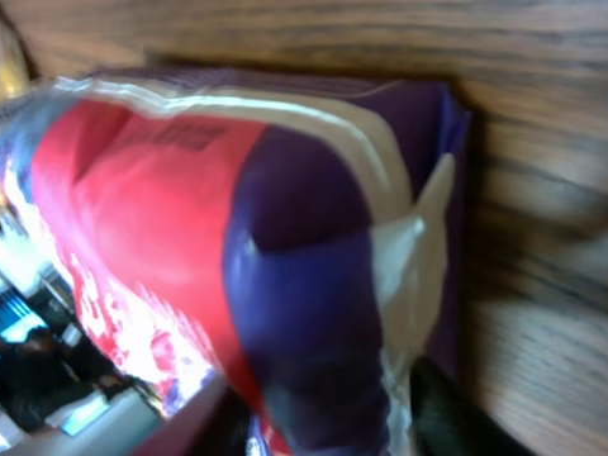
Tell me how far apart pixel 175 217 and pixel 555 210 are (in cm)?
6.3

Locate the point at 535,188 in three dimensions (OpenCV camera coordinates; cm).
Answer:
(3.9, -0.7, 6.7)

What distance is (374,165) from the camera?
61 millimetres

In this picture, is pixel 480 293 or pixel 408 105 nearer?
pixel 408 105

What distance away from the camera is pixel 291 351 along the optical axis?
6.3 cm

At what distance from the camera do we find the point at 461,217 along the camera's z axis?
7.8 centimetres

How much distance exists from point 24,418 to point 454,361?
1.809 ft

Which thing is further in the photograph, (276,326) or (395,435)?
(395,435)

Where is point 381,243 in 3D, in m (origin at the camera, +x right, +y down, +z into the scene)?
(0.012, 0.002, 0.063)

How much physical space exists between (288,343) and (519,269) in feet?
0.161

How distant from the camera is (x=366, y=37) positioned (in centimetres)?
7.4

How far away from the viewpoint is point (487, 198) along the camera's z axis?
75mm

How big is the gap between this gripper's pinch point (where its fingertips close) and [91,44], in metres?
0.152

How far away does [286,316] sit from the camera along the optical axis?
6.1 cm

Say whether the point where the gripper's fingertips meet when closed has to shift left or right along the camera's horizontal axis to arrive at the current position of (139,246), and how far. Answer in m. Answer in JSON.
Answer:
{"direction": "left", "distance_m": 0.034}

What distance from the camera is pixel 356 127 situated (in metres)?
0.063

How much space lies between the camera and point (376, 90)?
0.070 meters

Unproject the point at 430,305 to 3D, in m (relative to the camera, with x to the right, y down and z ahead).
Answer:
(0.024, 0.015, 0.077)

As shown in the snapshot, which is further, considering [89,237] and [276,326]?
[89,237]

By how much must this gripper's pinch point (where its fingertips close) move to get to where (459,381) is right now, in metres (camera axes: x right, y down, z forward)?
(0.040, 0.011, 0.024)

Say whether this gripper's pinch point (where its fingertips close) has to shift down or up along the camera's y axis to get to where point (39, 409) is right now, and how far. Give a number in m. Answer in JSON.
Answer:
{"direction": "down", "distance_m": 0.176}

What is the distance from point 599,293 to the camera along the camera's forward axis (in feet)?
0.226

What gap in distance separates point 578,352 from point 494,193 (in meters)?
0.039

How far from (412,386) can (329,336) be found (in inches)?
1.26

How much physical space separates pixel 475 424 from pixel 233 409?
0.135ft
